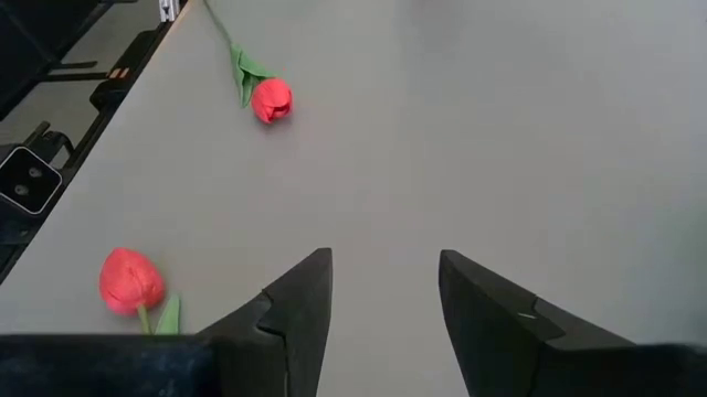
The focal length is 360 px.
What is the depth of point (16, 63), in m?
1.691
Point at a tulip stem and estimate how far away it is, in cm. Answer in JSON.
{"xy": [140, 308], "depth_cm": 22.1}
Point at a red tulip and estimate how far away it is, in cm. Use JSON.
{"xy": [271, 100], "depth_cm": 32.4}
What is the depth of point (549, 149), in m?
0.292
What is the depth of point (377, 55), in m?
0.388
